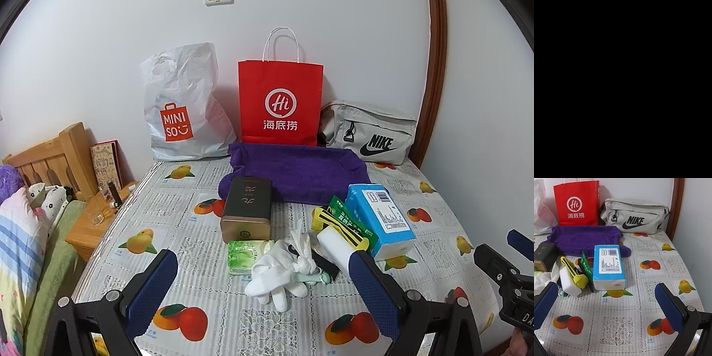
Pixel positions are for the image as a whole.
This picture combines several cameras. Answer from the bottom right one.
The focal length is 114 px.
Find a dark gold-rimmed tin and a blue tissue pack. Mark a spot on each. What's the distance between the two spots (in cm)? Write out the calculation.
Dark gold-rimmed tin: at (543, 257), depth ≈ 35.5 cm
Blue tissue pack: at (608, 265), depth ≈ 33.5 cm
Offset across the image ≈ 22.7 cm
Depth offset = 35.5 - 33.5 = 2.0 cm
Distance = sqrt(offset across the image^2 + depth offset^2) = sqrt(22.7^2 + 2.0^2) = 22.8 cm
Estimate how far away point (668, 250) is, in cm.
49.1
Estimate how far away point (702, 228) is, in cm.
41.2
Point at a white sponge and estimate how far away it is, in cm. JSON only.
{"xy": [569, 281], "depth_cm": 27.8}
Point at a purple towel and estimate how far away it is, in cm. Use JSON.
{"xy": [583, 239], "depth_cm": 55.7}
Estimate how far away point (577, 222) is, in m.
0.612
